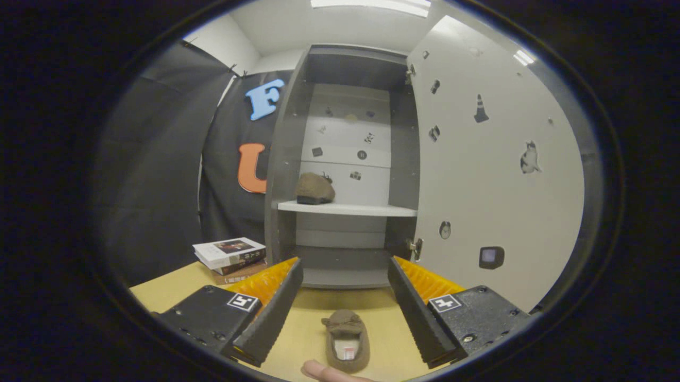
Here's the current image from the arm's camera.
Is pixel 320,202 more remote from the camera than pixel 258,229?
no
Is pixel 272,103 nearer than 50 inches to the camera or not?
yes
Where in the image can you see any door hinges? If something is missing from the image, reply "not visible".
415,248
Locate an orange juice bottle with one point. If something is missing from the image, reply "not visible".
not visible
